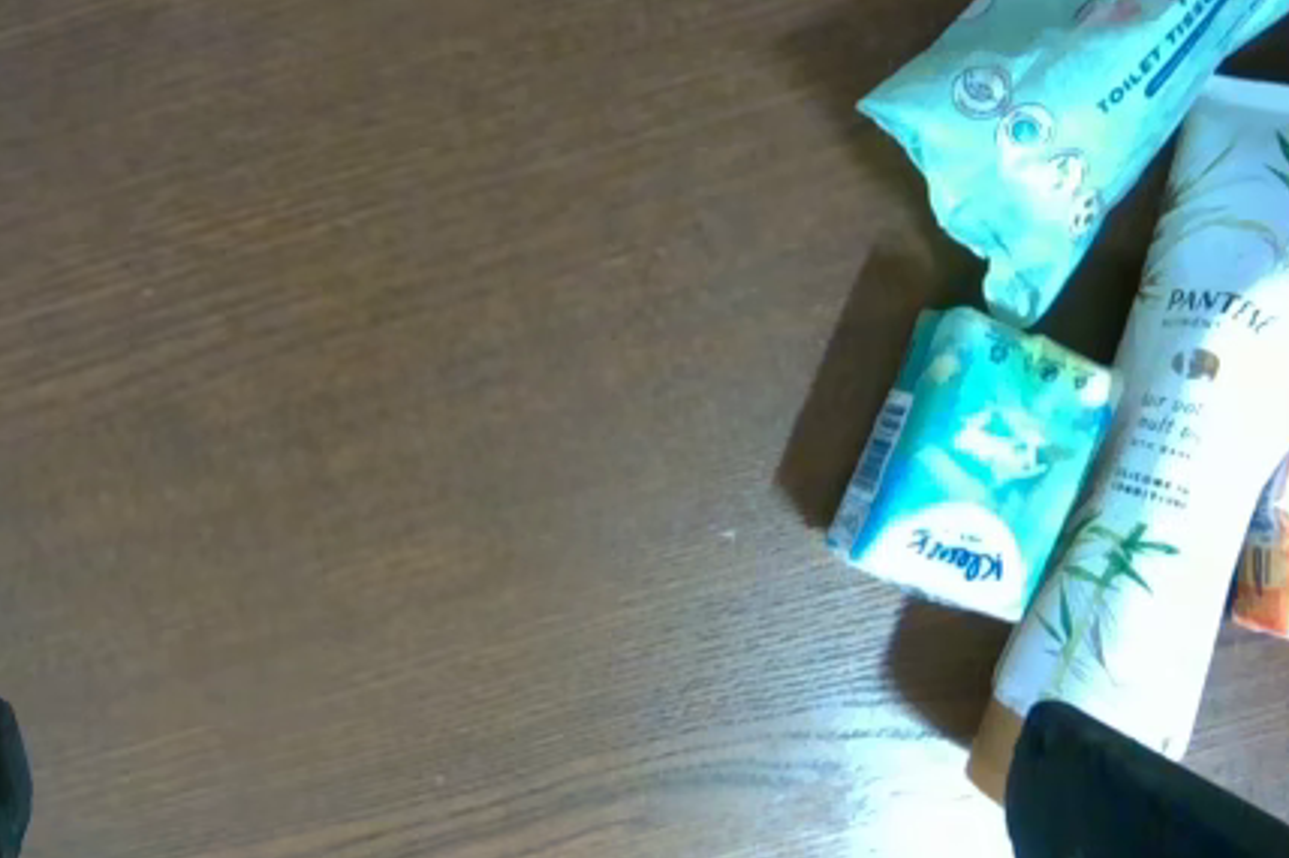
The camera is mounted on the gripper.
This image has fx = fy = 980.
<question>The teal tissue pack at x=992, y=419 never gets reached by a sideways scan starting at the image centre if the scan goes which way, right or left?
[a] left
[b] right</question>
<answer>a</answer>
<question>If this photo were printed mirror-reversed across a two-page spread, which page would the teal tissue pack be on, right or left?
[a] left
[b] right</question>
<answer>a</answer>
